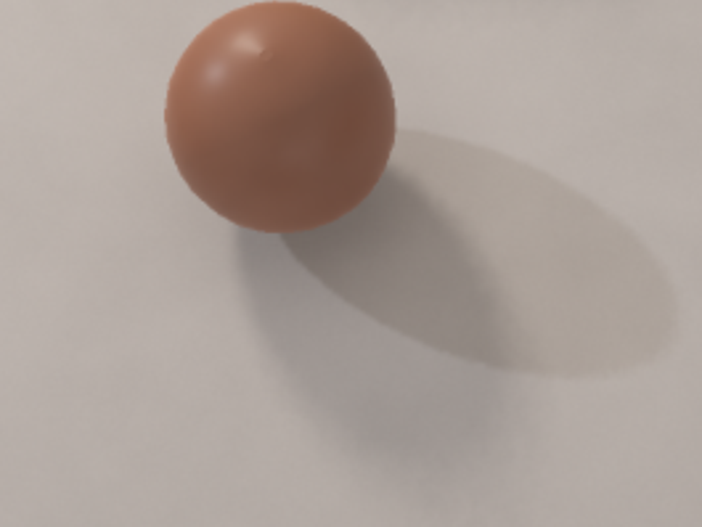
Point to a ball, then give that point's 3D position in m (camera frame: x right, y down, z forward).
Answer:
(279, 117), at (-0.012, -0.025, 0.250)

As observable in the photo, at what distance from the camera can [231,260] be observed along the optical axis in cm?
28.4

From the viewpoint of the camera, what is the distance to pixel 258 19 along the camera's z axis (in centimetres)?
25.8

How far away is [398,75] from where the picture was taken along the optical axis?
0.299 m

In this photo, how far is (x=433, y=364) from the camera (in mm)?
272

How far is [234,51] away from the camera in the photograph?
0.254 meters
